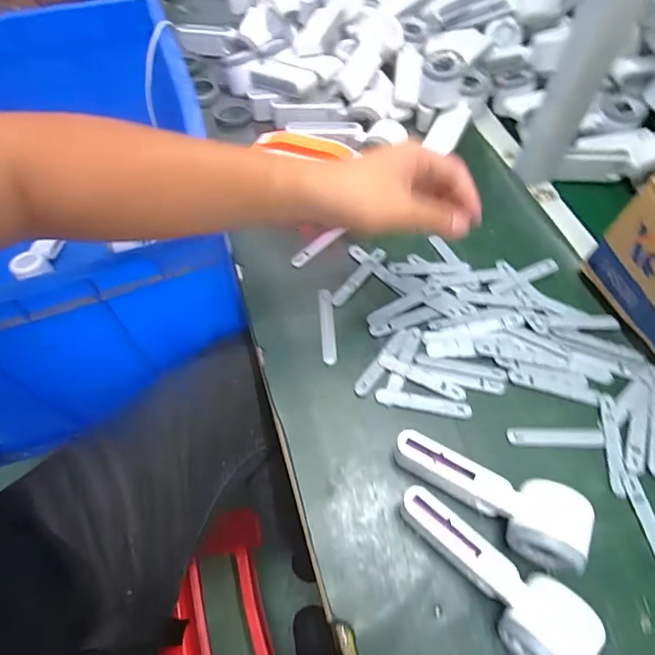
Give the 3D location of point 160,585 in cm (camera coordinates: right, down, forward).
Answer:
(-15.8, 24.4, 42.6)

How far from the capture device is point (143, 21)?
0.688 meters

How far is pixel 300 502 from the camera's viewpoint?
423mm

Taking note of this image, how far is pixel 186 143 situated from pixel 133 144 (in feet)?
0.125

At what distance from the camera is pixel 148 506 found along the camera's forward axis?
45.7 centimetres

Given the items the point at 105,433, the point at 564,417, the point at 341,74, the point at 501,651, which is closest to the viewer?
the point at 501,651

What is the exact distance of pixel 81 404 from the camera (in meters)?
0.605

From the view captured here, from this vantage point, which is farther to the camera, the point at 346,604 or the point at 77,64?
the point at 77,64

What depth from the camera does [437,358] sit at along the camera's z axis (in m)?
0.483

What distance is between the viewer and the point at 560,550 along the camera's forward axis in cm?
34.7

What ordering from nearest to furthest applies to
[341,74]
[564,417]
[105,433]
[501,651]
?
[501,651]
[564,417]
[105,433]
[341,74]

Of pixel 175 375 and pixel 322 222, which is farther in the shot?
pixel 175 375

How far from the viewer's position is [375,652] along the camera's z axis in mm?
360

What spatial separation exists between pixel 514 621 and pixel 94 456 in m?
0.430

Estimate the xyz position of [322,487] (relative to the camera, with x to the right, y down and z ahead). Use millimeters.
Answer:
(-4, 152, 426)

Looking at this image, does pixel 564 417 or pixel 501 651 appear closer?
pixel 501 651

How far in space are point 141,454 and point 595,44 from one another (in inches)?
25.90

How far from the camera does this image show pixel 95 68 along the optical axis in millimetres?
709

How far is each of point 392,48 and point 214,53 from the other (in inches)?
12.11

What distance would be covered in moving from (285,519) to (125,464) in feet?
2.339

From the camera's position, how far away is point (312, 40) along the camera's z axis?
662mm

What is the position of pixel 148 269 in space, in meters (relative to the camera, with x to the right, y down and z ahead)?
(-0.180, -0.058, 0.453)

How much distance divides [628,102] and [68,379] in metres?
0.839
